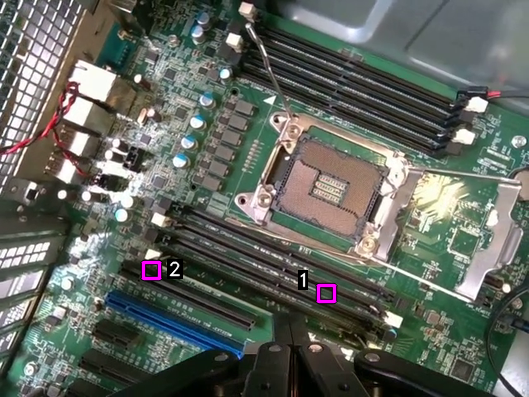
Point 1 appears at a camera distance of 20.2 cm.
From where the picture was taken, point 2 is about 20.5 cm away.
